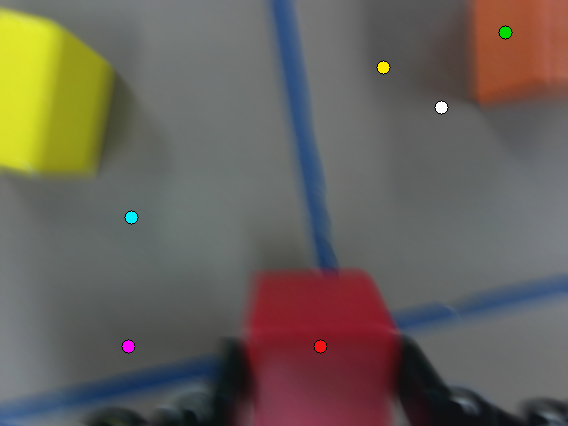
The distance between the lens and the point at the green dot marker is 164 mm.
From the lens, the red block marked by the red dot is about 133 mm away.
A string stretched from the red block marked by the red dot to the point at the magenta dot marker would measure 106 mm.
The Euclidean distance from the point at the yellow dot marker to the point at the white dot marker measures 33 mm.
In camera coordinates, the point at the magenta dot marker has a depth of 193 mm.
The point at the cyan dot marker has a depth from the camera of 188 mm.
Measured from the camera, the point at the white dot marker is 193 mm away.
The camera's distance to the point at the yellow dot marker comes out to 189 mm.
